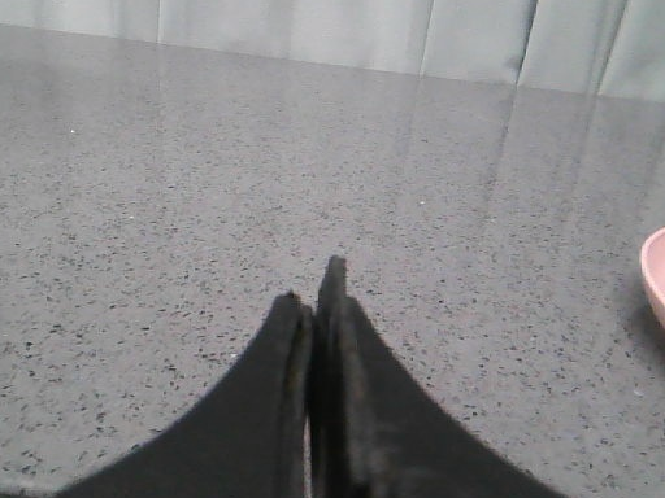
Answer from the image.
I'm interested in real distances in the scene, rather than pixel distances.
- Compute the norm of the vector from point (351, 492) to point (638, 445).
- 0.196 meters
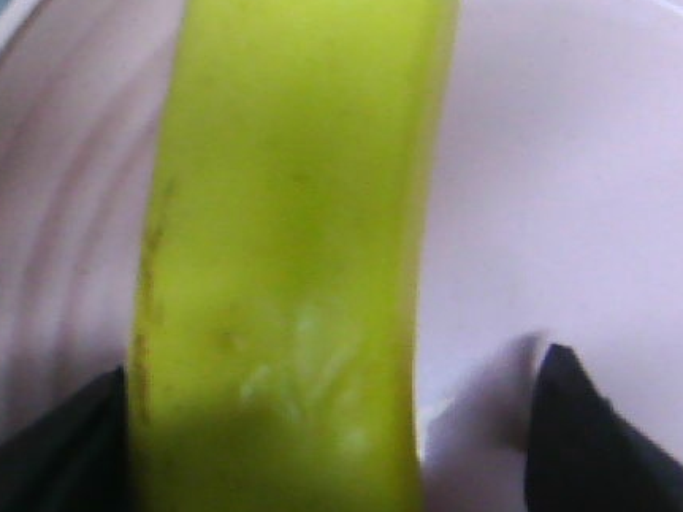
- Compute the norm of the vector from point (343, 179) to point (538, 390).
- 0.050 meters
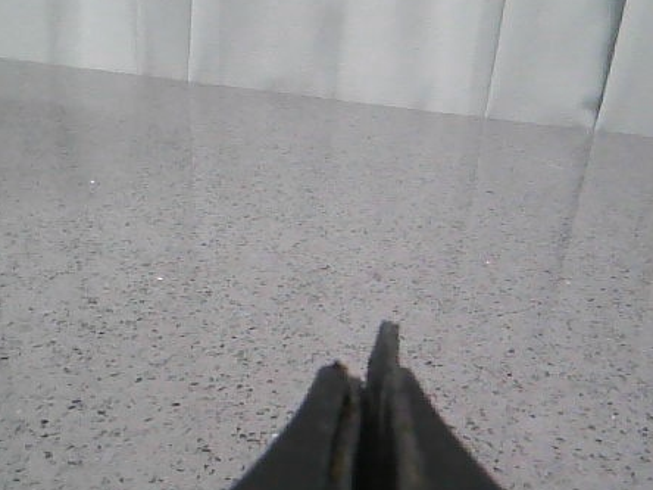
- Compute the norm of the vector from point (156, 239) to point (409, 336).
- 0.157 meters
